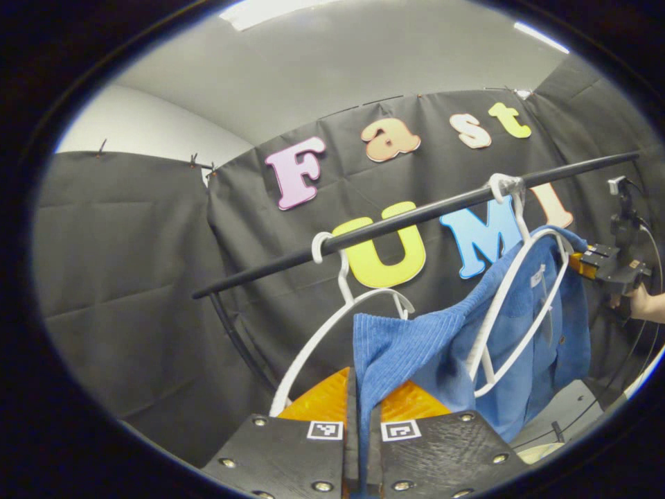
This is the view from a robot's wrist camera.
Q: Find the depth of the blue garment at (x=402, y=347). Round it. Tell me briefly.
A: Its depth is about 0.11 m.
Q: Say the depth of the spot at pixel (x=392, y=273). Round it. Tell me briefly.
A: Around 0.77 m.
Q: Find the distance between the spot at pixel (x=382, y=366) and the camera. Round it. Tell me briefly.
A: Maybe 0.10 m.
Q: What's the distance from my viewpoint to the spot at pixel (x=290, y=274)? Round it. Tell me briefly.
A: The spot at pixel (x=290, y=274) sits about 0.83 m away.
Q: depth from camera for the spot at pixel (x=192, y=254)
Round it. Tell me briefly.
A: Estimated at 0.80 m.
